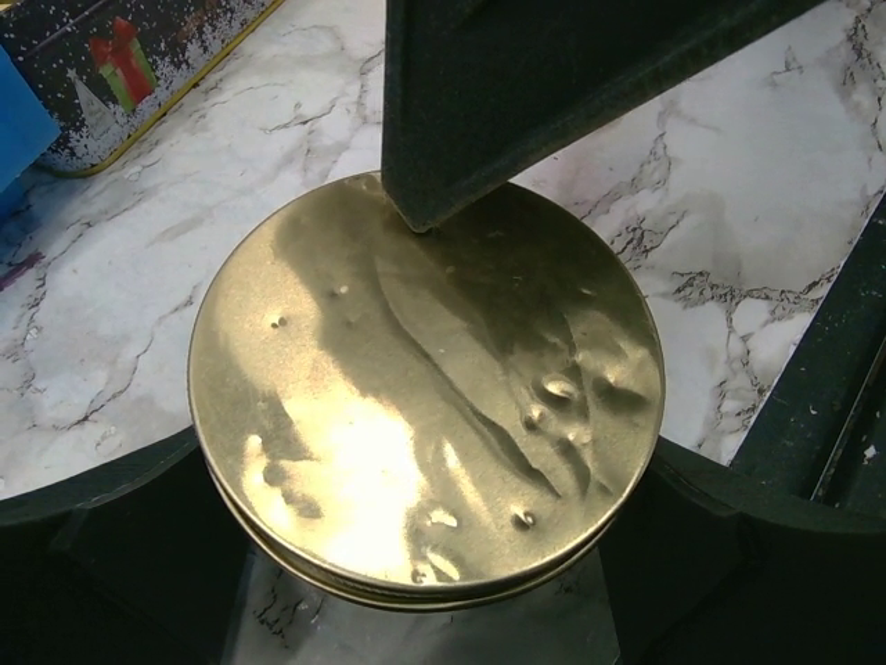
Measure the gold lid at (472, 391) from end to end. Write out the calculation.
Real span ~ 8.0 cm
Edge pixels: (188, 369), (662, 407)
Span in the image = sqrt((662 - 188)**2 + (407 - 369)**2) = 476 px
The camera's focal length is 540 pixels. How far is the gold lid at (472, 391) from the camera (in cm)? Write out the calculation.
Distance from the camera = focal length * real span / span in the image = 540 * 8.0 / 476 = 9.1 cm
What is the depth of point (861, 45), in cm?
25.5
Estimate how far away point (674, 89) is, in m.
0.232
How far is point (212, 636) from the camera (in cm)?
11.0
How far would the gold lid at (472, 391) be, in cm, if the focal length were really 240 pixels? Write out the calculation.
Distance from the camera = focal length * real span / span in the image = 240 * 8.0 / 476 = 4.0 cm
